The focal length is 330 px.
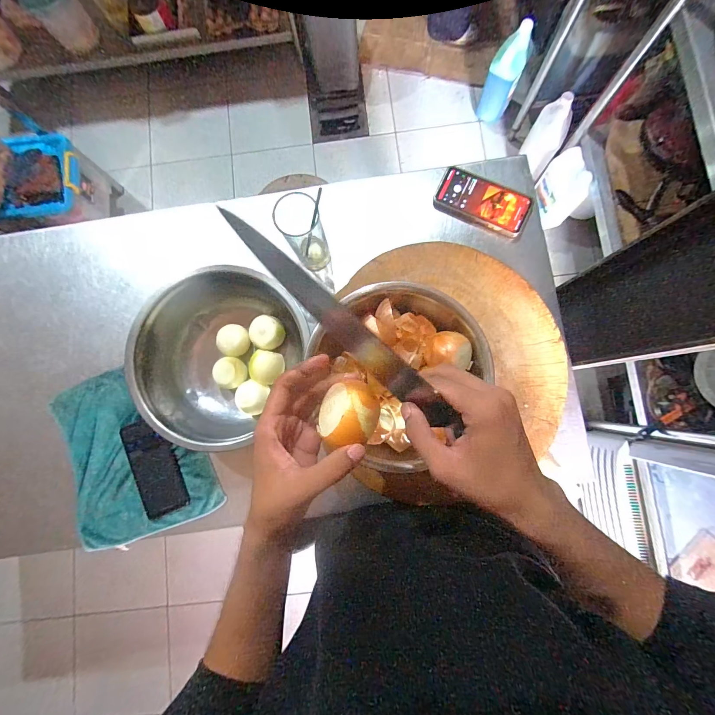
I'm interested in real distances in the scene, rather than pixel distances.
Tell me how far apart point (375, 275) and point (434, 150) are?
4.147 ft

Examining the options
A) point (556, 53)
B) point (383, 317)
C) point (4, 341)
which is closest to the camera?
point (383, 317)

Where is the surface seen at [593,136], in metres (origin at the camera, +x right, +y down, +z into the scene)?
(0.755, -0.703, 1.054)

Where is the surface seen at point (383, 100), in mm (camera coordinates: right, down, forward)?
(120, -1156, 1512)

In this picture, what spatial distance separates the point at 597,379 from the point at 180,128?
2.215 meters

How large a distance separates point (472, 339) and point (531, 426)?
180mm

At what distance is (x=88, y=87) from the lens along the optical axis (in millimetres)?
1434

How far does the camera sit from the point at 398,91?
4.943ft

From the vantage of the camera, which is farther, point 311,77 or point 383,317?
point 311,77

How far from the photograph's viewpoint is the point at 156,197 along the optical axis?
155.8 centimetres

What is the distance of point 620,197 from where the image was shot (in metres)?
1.032

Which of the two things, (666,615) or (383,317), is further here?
(383,317)

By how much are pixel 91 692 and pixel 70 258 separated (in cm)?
184.7

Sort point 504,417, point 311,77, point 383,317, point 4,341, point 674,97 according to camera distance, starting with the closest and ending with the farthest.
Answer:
point 504,417 → point 383,317 → point 4,341 → point 674,97 → point 311,77

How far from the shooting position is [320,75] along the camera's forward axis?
1436 mm

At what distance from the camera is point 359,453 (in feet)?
0.957

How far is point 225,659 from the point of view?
0.312 m

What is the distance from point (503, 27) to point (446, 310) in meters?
1.636

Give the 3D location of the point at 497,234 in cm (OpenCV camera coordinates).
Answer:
(24.9, -21.7, 58.8)

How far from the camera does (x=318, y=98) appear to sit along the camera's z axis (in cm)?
149.1

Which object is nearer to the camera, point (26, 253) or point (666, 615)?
point (666, 615)

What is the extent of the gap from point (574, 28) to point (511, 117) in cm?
30.9

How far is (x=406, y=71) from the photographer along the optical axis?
5.044 ft
